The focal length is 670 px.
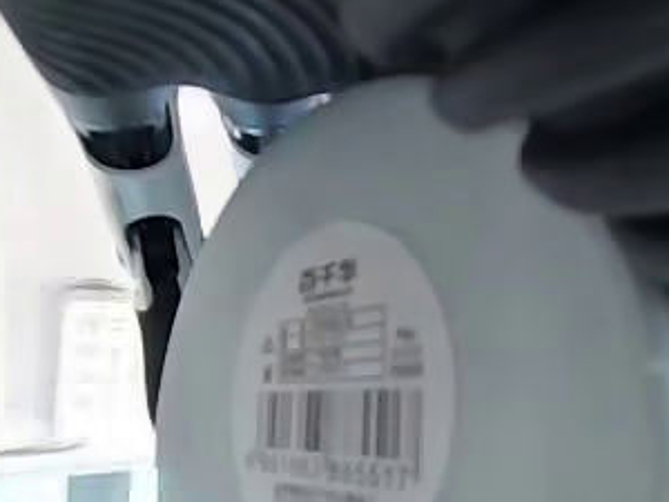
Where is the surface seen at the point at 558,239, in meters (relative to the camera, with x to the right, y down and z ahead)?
(0.022, -0.001, 0.064)

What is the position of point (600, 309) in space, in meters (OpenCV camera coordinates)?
(0.025, 0.005, 0.060)

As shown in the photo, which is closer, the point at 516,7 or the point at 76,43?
the point at 516,7

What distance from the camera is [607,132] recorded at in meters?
0.06

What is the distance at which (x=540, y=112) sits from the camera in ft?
0.21

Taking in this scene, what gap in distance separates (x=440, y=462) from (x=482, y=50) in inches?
1.66

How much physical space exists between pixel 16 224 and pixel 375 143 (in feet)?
2.35

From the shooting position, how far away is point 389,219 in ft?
0.26

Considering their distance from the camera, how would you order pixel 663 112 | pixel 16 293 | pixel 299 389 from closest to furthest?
pixel 663 112 < pixel 299 389 < pixel 16 293

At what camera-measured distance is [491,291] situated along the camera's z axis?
0.225 feet

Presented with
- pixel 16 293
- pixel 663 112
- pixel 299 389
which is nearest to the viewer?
pixel 663 112

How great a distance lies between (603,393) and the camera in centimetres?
5.9

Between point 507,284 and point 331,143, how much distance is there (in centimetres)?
3.3

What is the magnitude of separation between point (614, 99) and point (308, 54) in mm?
46

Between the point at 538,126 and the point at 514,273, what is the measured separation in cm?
1.5

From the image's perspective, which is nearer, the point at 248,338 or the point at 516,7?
the point at 516,7

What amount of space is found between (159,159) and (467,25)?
77 mm

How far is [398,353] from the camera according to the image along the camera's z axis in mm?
75

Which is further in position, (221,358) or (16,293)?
(16,293)

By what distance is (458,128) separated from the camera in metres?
0.07

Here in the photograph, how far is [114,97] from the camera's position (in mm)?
110

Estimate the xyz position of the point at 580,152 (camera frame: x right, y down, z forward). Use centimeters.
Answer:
(2.3, -0.9, 6.1)

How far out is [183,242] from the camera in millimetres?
135
